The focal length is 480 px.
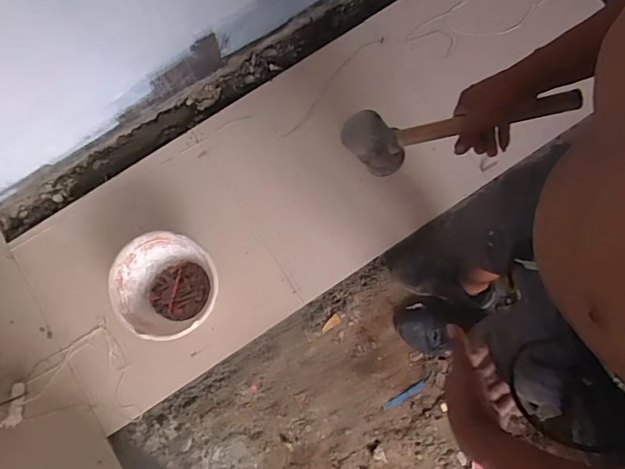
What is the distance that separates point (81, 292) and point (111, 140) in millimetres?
434

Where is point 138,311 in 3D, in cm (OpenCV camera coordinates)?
(-42.3, 18.7, 118.1)

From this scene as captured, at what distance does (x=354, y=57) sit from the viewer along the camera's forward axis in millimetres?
1377

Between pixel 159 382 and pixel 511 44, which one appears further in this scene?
pixel 511 44

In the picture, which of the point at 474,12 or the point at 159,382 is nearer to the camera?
the point at 159,382

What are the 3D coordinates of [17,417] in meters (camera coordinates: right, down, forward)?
(-0.726, 0.451, 1.191)

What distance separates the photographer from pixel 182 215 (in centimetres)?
129.3

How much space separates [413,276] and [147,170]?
76.6cm

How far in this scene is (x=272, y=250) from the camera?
1285 mm

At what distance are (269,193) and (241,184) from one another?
8.0cm

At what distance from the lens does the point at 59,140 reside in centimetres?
126.5

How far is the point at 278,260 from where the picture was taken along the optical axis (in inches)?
50.24

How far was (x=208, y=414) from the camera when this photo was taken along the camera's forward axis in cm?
124.0

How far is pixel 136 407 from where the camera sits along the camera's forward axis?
1.208m

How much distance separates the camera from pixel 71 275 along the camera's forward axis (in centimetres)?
126.9

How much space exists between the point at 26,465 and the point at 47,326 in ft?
1.089

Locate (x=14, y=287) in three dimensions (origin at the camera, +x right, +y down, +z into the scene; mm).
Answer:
(-782, 138, 1270)

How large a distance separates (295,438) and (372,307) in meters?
0.382

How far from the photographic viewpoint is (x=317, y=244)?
1.292 m

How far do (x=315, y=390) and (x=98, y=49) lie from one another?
964 mm
